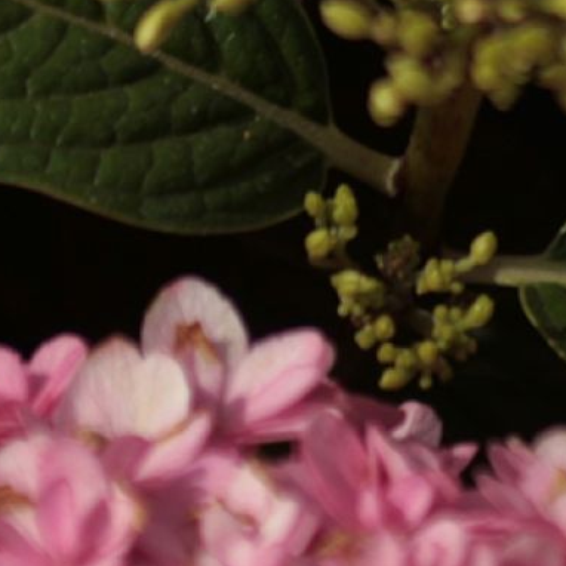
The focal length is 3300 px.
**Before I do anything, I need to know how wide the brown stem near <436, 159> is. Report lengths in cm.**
0.6

